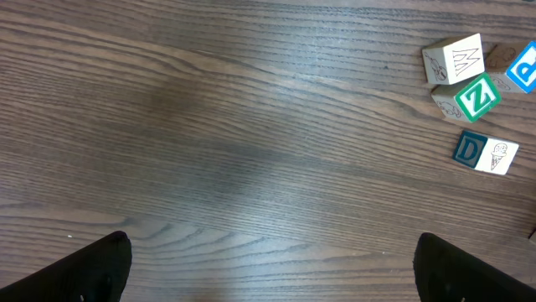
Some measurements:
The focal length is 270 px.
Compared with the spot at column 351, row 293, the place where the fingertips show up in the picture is higher.
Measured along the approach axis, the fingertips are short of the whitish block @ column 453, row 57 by 0.15 m.
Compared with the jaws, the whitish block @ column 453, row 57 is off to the right.
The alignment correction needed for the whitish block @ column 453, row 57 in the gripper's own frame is 0.14 m to the right and 0.05 m up.
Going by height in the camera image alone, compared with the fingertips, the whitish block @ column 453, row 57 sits higher.
